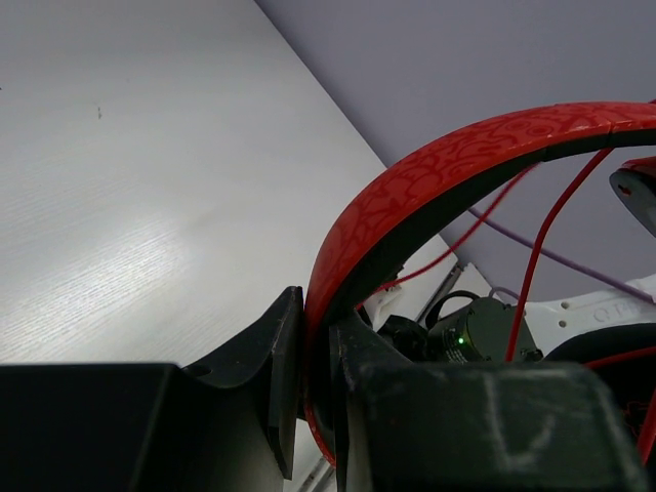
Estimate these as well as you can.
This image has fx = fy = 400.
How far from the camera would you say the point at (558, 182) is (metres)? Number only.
0.675
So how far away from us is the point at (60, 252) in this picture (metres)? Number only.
0.416
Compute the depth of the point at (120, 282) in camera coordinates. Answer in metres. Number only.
0.437
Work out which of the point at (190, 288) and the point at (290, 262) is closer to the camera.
point at (190, 288)
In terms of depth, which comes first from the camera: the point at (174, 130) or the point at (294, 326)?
point at (294, 326)
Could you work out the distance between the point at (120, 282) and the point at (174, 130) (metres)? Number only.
0.243
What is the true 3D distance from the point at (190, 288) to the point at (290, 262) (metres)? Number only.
0.153
